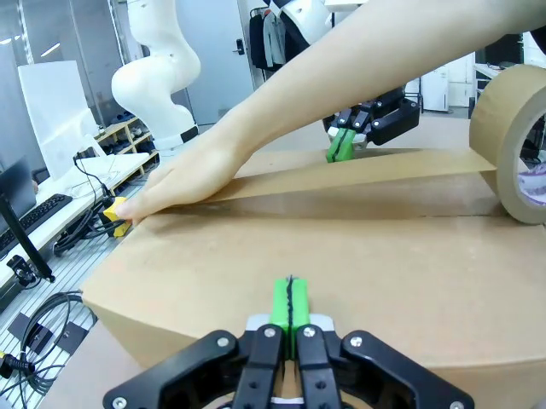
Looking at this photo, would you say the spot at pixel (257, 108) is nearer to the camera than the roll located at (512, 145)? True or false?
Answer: false
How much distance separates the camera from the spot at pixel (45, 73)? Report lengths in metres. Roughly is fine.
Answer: It's roughly 0.71 metres from the lens.
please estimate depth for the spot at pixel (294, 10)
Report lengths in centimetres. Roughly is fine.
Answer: It's about 43 centimetres away.
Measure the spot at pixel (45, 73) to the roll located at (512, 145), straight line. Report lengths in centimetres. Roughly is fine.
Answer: About 112 centimetres apart.
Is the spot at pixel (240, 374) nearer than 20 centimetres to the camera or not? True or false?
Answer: true
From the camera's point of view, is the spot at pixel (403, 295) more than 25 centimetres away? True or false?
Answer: false
